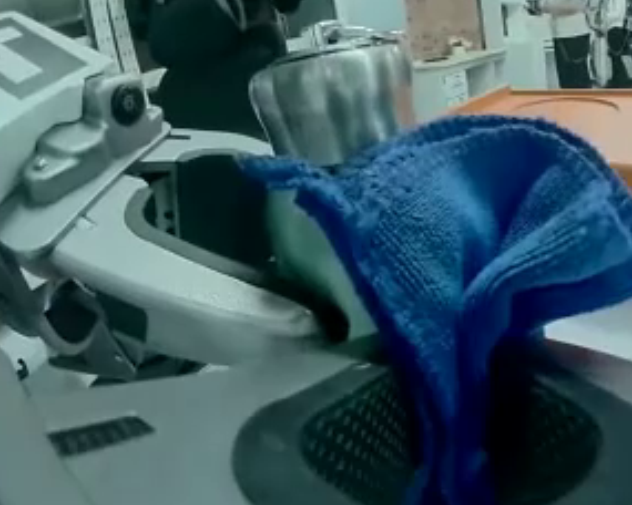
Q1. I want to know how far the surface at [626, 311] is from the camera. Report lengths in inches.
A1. 4.6

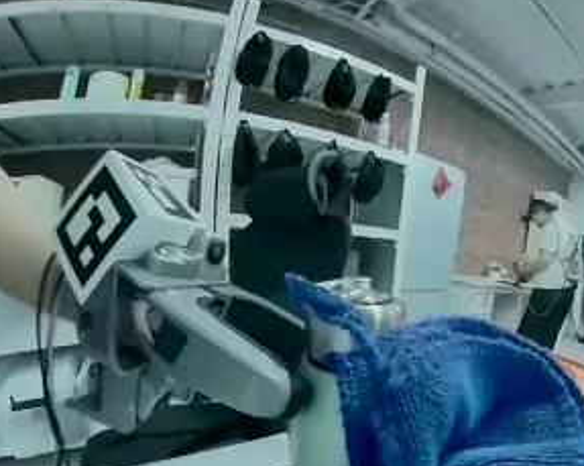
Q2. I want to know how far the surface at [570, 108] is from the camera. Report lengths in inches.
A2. 109.1

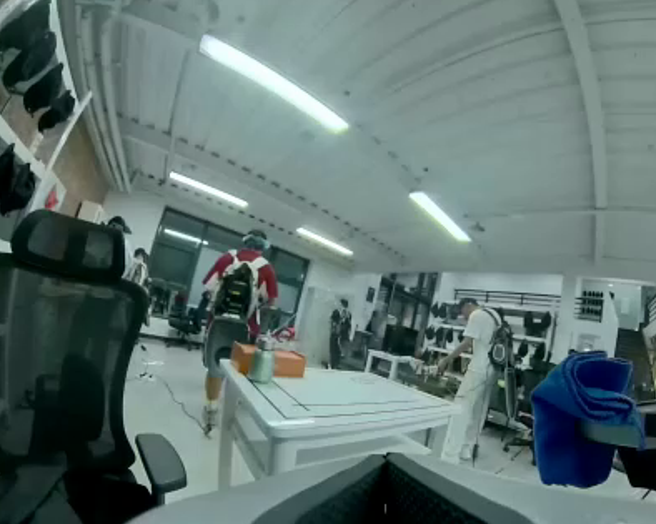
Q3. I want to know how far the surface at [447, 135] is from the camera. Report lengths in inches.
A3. 87.7

